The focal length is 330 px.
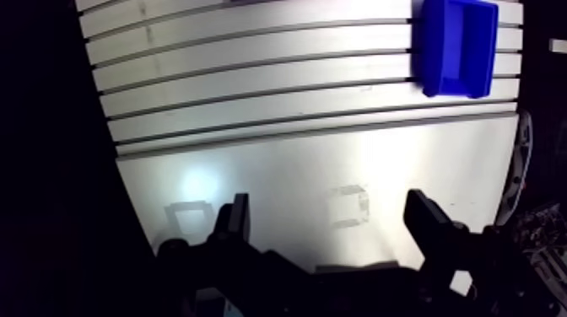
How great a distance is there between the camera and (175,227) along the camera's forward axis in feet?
2.06

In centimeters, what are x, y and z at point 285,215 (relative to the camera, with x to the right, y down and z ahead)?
(2.7, 10.3, 61.5)

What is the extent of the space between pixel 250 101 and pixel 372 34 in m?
0.23

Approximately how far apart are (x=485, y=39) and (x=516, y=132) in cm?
25.8

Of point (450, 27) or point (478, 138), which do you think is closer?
point (450, 27)

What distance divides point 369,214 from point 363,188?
0.217 ft

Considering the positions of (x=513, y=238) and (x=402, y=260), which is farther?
(x=513, y=238)

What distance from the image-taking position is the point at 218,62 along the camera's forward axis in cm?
49.1

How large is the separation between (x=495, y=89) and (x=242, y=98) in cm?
47.7

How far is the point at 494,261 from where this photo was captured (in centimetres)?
11.0

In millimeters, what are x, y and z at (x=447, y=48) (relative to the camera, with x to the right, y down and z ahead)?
(300, -193, 467)

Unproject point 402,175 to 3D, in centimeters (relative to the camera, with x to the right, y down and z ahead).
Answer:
(24.5, 2.6, 57.3)

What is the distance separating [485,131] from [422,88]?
17.2 centimetres

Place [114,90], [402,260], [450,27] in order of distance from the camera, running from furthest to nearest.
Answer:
[402,260]
[114,90]
[450,27]

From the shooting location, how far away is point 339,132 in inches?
21.18

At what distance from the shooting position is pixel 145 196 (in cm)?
59.5

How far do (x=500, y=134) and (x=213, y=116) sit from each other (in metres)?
0.56

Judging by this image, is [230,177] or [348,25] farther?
[230,177]

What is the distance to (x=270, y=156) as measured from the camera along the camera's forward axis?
1.831 ft

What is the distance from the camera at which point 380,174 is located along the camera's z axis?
57.2 cm

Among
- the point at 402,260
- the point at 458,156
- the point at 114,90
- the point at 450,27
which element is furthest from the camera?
the point at 402,260

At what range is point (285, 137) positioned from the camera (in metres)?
0.55

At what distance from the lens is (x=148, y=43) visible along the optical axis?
0.47 m
